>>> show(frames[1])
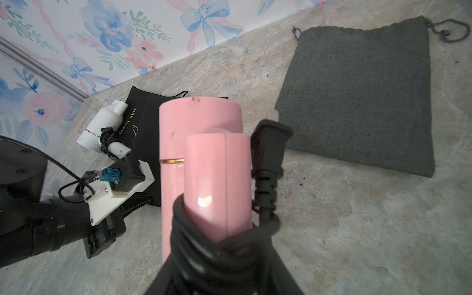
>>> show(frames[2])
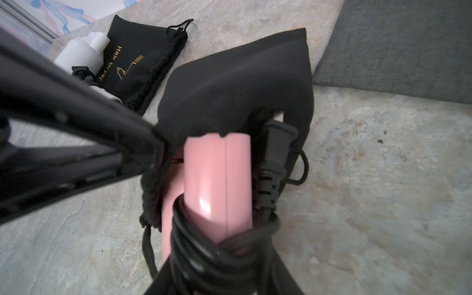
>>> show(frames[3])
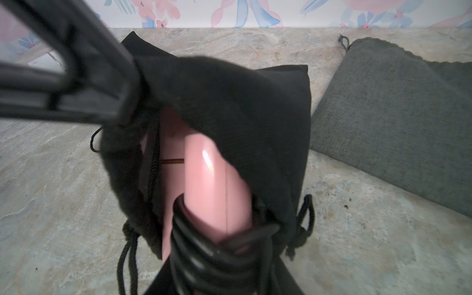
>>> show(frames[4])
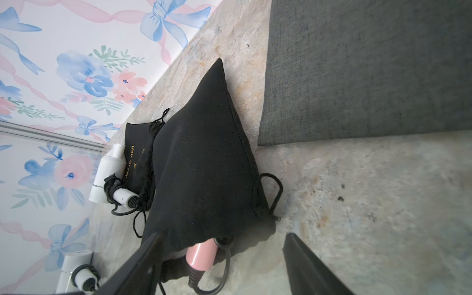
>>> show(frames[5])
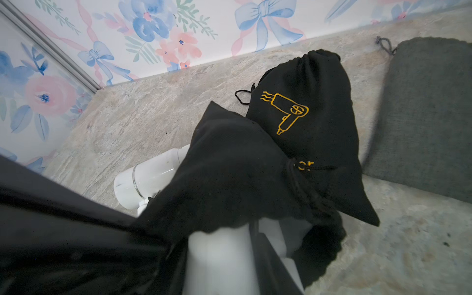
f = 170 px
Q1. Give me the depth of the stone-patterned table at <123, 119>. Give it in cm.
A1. Depth: 51.4 cm.

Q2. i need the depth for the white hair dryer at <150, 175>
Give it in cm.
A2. That's 22.4 cm.

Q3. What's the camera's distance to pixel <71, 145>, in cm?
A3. It's roughly 52.8 cm from the lens.

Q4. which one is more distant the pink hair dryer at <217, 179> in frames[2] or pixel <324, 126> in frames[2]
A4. Pixel <324, 126> in frames[2], by depth.

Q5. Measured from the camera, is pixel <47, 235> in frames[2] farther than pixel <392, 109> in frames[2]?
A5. yes

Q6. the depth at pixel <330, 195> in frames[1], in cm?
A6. 26.0 cm from the camera.

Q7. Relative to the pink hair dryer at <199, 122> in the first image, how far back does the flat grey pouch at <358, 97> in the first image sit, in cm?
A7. Approximately 18.6 cm.

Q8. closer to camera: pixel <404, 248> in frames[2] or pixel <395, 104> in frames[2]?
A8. That's pixel <404, 248> in frames[2].

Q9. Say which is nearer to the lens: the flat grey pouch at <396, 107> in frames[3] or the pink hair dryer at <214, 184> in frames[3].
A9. The pink hair dryer is closest.

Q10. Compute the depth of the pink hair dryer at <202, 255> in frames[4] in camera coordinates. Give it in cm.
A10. 19.0 cm or so.

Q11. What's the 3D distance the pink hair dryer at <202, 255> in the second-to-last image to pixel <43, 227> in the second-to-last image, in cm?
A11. Looks like 80.7 cm.

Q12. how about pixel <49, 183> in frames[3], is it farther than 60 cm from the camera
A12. no

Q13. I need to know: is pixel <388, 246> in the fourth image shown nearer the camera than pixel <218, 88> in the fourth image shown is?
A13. yes

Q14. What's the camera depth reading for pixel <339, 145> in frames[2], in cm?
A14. Roughly 20.2 cm.

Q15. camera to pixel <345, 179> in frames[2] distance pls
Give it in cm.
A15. Estimated at 19.0 cm.

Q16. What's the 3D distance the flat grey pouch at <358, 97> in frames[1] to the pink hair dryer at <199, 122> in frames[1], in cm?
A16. That's roughly 30.7 cm.

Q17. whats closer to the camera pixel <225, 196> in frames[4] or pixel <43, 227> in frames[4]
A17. pixel <225, 196> in frames[4]

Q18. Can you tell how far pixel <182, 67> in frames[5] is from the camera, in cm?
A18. It's roughly 53.3 cm from the lens.

